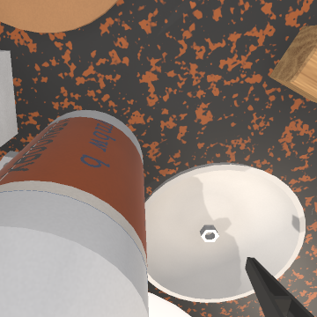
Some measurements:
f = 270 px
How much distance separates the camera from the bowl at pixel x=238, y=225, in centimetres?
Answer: Around 17.8 cm.
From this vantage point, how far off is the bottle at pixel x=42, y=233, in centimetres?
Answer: 5.4 cm from the camera.
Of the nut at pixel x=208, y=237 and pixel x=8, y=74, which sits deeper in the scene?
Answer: The nut at pixel x=208, y=237 is deeper.
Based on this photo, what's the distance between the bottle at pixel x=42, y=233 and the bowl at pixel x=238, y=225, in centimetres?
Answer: approx 14.7 cm
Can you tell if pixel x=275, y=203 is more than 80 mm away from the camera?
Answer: Yes
